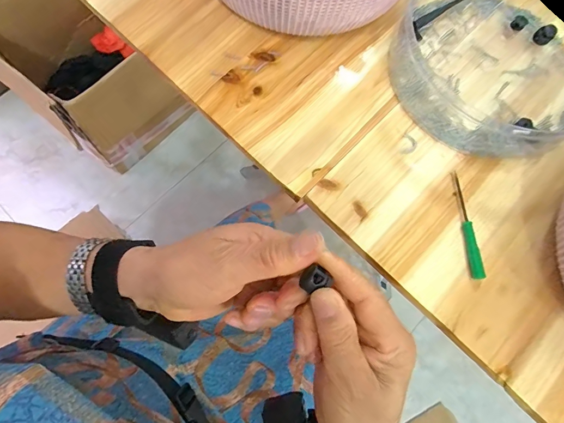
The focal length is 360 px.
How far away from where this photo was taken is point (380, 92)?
1.202 feet

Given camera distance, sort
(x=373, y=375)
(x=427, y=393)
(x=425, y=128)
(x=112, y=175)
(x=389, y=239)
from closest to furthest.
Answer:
1. (x=373, y=375)
2. (x=389, y=239)
3. (x=425, y=128)
4. (x=427, y=393)
5. (x=112, y=175)

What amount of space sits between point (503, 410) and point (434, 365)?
21.4 cm

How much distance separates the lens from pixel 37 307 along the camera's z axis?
268mm

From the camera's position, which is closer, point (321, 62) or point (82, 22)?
point (321, 62)

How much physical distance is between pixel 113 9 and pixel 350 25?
9.63 inches

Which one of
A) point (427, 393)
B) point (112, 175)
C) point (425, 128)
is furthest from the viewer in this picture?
point (112, 175)

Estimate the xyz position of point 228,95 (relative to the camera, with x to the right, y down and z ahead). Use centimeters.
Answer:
(-5.2, -11.3, 35.1)

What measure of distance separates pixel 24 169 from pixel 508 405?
1596 mm

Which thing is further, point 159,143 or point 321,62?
point 159,143

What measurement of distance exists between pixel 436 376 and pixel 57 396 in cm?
106.5

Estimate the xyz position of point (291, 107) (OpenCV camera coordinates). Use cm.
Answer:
(0.8, -10.0, 35.2)

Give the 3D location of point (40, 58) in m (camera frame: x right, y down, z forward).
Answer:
(-0.740, -0.468, 1.073)

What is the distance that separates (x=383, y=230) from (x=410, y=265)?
36 mm

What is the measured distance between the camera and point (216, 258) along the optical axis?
8.30 inches

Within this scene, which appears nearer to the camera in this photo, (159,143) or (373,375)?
(373,375)

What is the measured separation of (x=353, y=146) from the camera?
347 mm

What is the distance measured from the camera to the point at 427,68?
0.367m

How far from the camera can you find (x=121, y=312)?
0.254 metres

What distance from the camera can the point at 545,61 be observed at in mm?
390

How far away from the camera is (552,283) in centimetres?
32.2

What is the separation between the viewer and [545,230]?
0.336 metres

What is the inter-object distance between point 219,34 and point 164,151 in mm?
862
